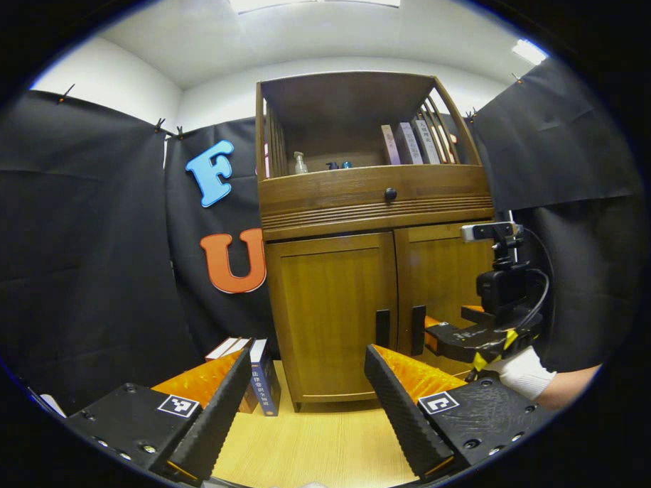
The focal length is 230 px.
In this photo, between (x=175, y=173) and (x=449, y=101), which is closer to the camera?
(x=449, y=101)

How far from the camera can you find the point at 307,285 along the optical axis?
46.8cm

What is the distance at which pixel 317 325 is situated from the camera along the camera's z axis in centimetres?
47.1

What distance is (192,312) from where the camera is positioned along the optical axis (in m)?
0.89

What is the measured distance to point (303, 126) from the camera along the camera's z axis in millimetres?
796

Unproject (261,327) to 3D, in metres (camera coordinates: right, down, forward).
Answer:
(-0.276, 0.419, 0.910)

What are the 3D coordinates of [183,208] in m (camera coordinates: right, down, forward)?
(-0.649, -0.191, 0.884)

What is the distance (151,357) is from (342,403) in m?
0.77

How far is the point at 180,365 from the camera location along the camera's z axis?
721 mm

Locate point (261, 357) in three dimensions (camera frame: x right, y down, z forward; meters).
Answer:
(-0.160, 0.329, 0.496)

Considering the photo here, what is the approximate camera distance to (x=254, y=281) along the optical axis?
0.91 m

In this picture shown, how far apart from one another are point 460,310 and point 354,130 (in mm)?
820

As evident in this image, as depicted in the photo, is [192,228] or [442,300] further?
[192,228]

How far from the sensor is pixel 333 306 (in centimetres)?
46.9

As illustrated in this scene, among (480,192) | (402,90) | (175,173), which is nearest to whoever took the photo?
(480,192)

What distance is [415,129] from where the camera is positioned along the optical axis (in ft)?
2.22

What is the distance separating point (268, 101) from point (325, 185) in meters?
0.45

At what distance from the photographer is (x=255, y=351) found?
520 millimetres

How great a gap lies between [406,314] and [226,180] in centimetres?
91.6

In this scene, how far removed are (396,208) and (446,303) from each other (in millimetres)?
279

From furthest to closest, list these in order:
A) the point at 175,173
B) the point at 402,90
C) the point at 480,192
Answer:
the point at 175,173 > the point at 402,90 > the point at 480,192

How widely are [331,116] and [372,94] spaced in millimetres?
196
